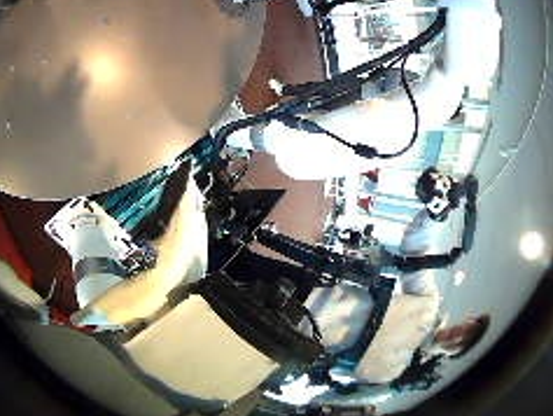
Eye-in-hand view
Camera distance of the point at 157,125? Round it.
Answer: The distance between the lens and the point at 157,125 is 24 centimeters.
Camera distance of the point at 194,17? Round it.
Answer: The distance between the lens and the point at 194,17 is 17 centimeters.
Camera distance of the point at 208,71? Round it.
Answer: The distance between the lens and the point at 208,71 is 26 centimeters.
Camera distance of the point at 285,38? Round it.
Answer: The distance between the lens and the point at 285,38 is 136 centimeters.
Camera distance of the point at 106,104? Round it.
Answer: The distance between the lens and the point at 106,104 is 16 centimeters.
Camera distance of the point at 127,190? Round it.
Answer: The distance between the lens and the point at 127,190 is 31 centimeters.
